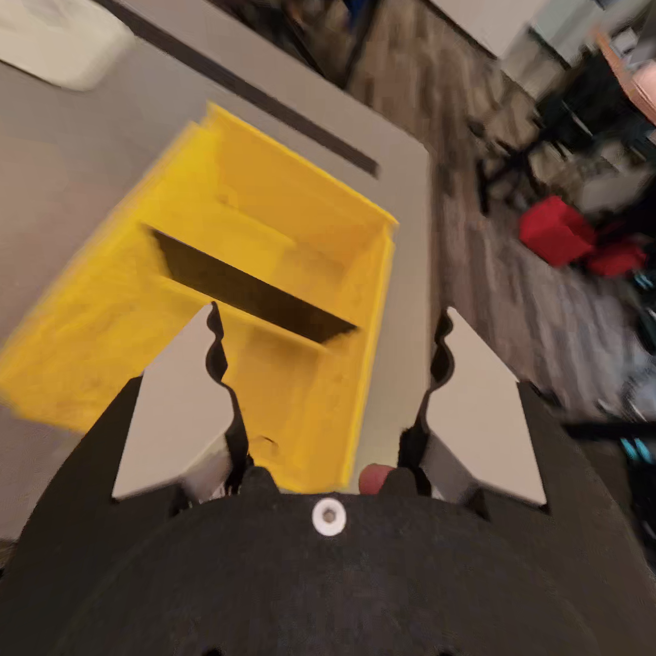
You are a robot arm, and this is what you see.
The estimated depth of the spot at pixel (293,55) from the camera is 1734 millimetres.
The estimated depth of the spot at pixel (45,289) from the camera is 247 millimetres.
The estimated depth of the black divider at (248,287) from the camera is 261 millimetres.
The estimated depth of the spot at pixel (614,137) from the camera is 1978 millimetres.
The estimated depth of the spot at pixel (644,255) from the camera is 2276 millimetres.
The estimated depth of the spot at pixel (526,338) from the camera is 1737 millimetres.
